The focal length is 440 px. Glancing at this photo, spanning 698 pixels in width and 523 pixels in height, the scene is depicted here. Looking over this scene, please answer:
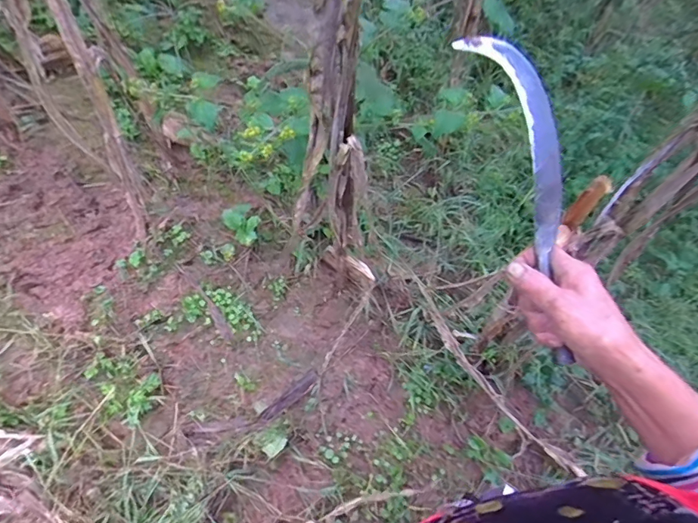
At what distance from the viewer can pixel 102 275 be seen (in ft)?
3.762

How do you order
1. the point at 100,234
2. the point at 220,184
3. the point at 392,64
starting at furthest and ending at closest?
the point at 392,64 > the point at 220,184 > the point at 100,234

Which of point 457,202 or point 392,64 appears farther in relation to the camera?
point 392,64

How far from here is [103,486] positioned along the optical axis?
0.928 meters

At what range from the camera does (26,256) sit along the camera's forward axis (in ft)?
3.617

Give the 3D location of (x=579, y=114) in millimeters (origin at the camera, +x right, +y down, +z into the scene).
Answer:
(713, -455, 1383)

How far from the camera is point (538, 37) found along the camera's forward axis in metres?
1.843

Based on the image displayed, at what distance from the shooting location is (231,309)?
1.186 m

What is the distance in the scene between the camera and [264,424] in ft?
3.405

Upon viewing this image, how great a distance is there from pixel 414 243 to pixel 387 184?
0.725ft

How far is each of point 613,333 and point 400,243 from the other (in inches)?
40.66

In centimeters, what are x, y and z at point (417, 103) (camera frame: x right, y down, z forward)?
(26.7, -61.4, 173.1)

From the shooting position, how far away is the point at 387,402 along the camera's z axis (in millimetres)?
1165

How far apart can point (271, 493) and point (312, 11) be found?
38.31 inches

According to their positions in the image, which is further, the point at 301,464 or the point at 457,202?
the point at 457,202

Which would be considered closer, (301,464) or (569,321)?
(569,321)

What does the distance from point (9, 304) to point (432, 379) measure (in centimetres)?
106.9

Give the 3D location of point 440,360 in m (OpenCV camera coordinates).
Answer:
(0.250, 0.272, 1.216)

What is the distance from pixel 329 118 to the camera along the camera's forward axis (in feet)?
2.406

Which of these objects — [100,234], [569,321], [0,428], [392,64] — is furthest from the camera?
[392,64]

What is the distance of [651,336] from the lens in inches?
53.08

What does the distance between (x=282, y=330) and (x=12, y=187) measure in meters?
0.812

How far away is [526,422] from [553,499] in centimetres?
99.4
